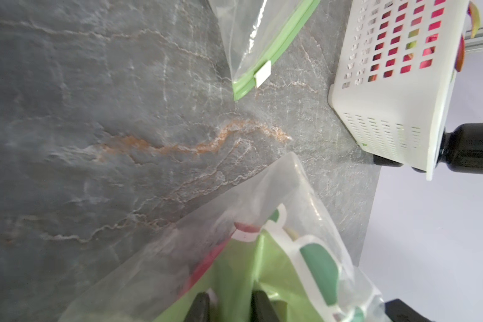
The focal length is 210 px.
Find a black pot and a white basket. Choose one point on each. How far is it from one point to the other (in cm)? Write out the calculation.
Black pot: at (470, 148), depth ≈ 38.6 cm
White basket: at (390, 92), depth ≈ 20.3 cm
Difference across the image ≈ 29.0 cm
Depth difference = 38.6 − 20.3 = 18.3 cm
Total distance = √(difference across the image² + depth difference²) = √(29.0² + 18.3²) = 34.3 cm
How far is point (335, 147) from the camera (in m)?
0.31
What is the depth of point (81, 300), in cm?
10.4
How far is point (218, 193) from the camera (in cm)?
15.8
